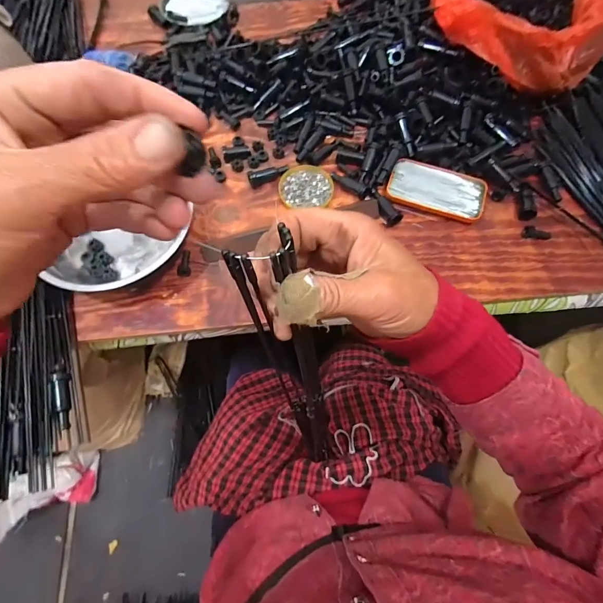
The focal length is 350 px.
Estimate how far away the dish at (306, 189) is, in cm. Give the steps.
Edges: (277, 186), (334, 186)
Real size: about 8.9 cm
Size in the image = 334 - 277 = 57 px
Distance = focal length * real size / size in the image = 350 * 8.9 / 57 = 54.6 cm
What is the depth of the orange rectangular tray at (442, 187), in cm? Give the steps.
Edges: (389, 177), (484, 204)
Real size: about 15.3 cm
Size in the image = sqrt((484 - 389)^2 + (204 - 177)^2) = 99 px
Distance = focal length * real size / size in the image = 350 * 15.3 / 99 = 54.1 cm
